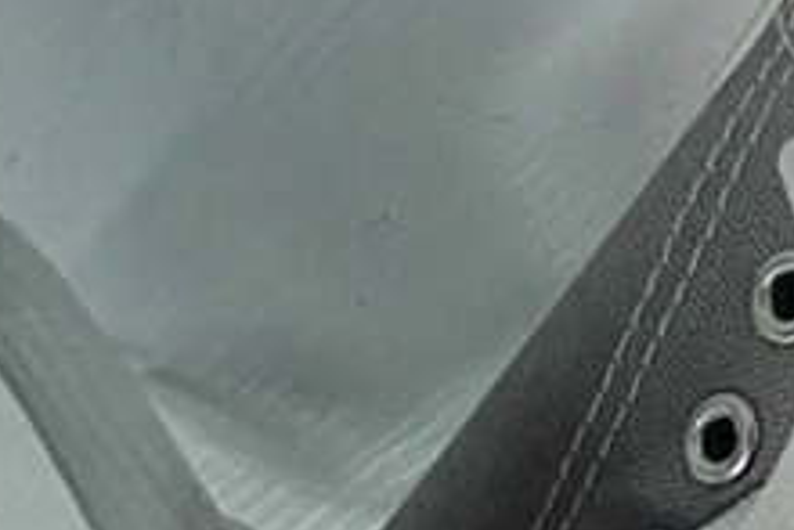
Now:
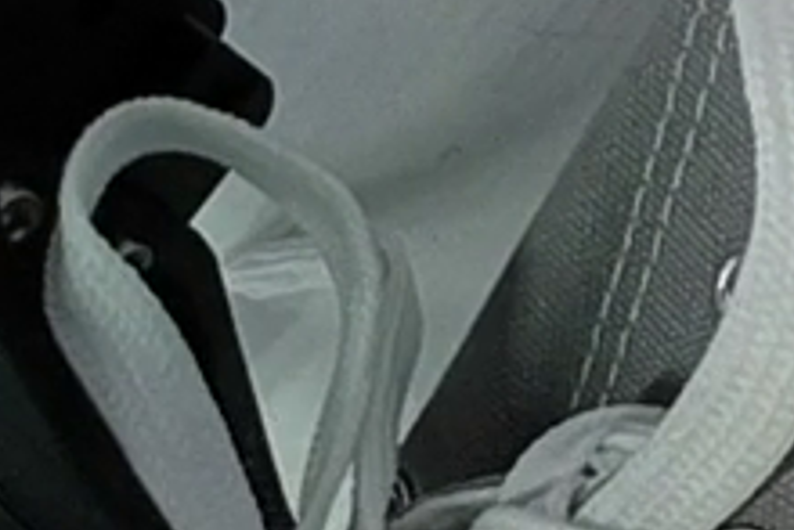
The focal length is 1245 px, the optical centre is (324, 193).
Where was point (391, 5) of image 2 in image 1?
[315, 56]
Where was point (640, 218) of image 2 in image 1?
[623, 359]
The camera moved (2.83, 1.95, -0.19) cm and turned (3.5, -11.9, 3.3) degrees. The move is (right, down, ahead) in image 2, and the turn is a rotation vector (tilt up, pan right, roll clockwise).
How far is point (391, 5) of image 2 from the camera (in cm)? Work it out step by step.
Match in image 1: (315, 56)
Lens distortion: small
Without the rotation = (315, 56) rotated by (-3.5, 11.9, -3.3) degrees = (570, 124)
Shift in x = 570 - 391 = 179 px
Pixels from centre = 570 - 324 = 246 px
Depth = (focal length × move right - pixels from centre × move ahead) / shift = (1245 × 2.83 - 246 × (-0.19)) / 179 = (3523.35 - (-46.74)) / 179 = 3570.09 / 179 = 19.9 cm
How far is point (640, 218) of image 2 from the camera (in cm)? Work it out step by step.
Match in image 1: (623, 359)
Lens distortion: too large to triangulate
Estimated depth ≈ 12.0 cm
